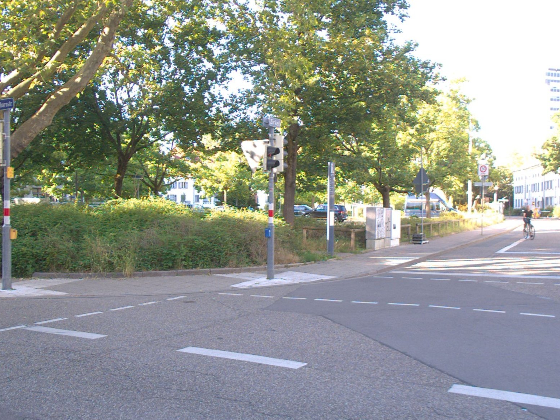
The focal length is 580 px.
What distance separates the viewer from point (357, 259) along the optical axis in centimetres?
1751

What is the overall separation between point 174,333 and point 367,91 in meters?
15.9

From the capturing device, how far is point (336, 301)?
986 cm

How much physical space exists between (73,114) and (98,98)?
9.43 ft

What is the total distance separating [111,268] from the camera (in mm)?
12937

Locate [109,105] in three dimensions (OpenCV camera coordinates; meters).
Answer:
(-8.26, -4.84, 28.04)

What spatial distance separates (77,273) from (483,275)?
30.7 ft

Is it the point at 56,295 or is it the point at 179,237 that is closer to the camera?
the point at 56,295

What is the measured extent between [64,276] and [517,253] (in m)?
15.7

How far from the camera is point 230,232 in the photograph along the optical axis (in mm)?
14429

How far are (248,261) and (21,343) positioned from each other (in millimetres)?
7927

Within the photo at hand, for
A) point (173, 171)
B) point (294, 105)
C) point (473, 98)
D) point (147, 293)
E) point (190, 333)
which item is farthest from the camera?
point (173, 171)

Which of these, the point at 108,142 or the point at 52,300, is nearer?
the point at 52,300

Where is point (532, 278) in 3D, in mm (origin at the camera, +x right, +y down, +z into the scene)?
(5647, 1473, 13002)

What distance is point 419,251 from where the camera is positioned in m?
20.6

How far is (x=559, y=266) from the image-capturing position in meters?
15.7

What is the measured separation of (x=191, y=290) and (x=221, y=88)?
53.8ft

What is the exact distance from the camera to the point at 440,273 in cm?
1452

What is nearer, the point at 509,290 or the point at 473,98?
the point at 509,290

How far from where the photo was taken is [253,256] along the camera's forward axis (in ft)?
48.8

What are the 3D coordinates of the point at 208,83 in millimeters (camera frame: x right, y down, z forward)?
(-2978, -5003, 24059)

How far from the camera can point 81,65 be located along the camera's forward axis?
14.6 metres

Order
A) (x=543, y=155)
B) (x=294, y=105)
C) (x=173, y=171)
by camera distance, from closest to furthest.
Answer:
(x=294, y=105), (x=173, y=171), (x=543, y=155)
